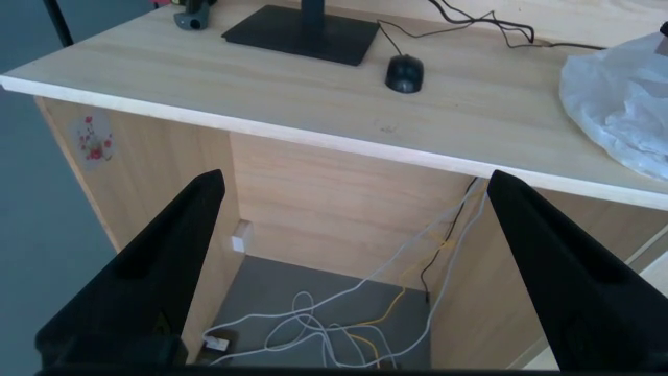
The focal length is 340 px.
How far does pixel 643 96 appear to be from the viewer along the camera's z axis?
1.252 feet

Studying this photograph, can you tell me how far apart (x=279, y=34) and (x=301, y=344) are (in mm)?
976

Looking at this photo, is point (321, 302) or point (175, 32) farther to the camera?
point (321, 302)

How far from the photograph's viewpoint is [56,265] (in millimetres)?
1235

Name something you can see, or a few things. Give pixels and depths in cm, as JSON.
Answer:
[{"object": "bag", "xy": [626, 94], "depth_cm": 39.9}]

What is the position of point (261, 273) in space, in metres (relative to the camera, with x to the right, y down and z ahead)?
(-0.287, 0.295, 1.325)

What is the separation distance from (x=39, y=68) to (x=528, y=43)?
2.688 ft

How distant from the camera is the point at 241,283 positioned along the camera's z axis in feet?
4.256

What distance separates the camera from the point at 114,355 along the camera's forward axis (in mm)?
65

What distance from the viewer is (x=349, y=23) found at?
2.059ft

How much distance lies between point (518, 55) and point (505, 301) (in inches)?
19.84

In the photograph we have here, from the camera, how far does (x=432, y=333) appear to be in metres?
1.188

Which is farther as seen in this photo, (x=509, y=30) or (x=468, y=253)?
(x=468, y=253)

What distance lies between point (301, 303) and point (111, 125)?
35.28 inches

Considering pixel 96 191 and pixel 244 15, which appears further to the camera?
pixel 244 15

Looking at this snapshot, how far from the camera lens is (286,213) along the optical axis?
115.7 cm

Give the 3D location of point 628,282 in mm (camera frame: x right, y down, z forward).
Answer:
(69, 20, 81)

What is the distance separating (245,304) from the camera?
4.093 ft
